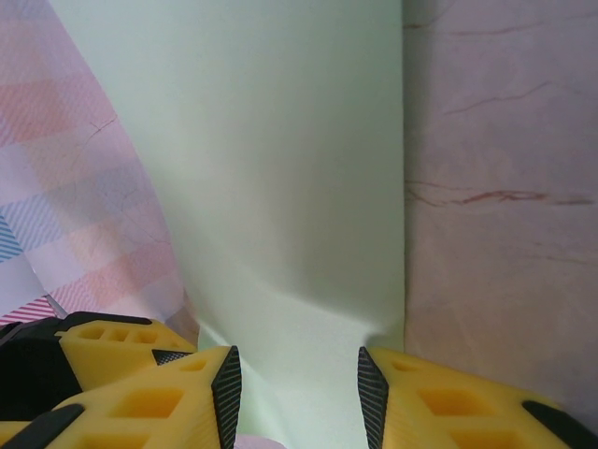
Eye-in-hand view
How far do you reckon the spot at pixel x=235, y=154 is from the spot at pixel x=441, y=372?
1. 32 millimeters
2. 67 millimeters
2. 67 millimeters
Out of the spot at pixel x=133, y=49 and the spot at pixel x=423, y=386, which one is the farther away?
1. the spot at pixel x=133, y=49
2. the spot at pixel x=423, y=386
1. the spot at pixel x=133, y=49
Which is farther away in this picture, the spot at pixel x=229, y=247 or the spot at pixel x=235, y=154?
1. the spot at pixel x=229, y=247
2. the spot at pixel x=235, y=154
1. the spot at pixel x=229, y=247
